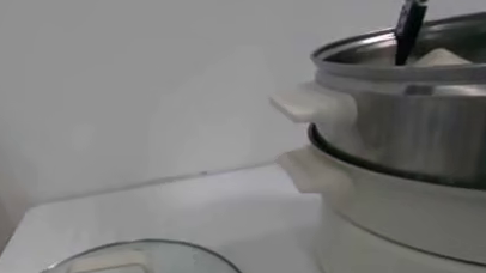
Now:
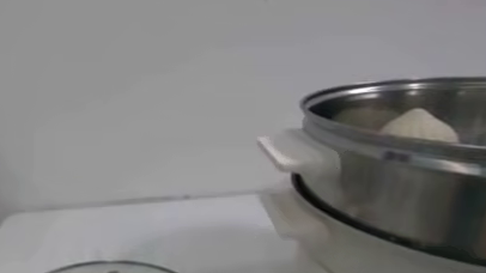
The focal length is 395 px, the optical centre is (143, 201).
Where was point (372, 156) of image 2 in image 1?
[392, 93]
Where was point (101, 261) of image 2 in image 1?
[124, 242]
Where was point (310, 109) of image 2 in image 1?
[322, 59]
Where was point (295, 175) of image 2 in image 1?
[311, 129]
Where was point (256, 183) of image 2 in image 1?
[275, 152]
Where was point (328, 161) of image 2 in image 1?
[343, 105]
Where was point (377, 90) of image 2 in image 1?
[394, 36]
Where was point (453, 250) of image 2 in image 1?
out of view
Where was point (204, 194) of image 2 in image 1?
[222, 168]
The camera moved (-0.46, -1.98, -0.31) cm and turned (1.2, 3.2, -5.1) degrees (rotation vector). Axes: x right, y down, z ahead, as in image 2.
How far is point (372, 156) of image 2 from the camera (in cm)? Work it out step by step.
Same point in image 1: (392, 93)
Lens distortion: small
Without the rotation = (392, 93) rotated by (-1.2, -3.2, 5.1) degrees = (369, 126)
Shift in y = 126 - 156 = -30 px
Pixels from centre = 126 - 201 = -75 px
Depth = (focal length * move down - pixels from centre * move ahead) / shift = (395 * (-1.98) - (-75) * (-0.31)) / (-30) = (-782.1 - 23.25) / (-30) = -805.35 / (-30) = 26.8 cm
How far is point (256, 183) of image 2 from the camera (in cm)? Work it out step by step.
Same point in image 1: (275, 152)
Lens distortion: small
Without the rotation = (275, 152) rotated by (-1.2, -3.2, 5.1) degrees = (254, 172)
Shift in y = 172 - 183 = -11 px
Pixels from centre = 172 - 201 = -29 px
Depth = (focal length * move down - pixels from centre * move ahead) / shift = (395 * (-1.98) - (-29) * (-0.31)) / (-11) = (-782.1 - 8.99) / (-11) = -791.09 / (-11) = 71.9 cm
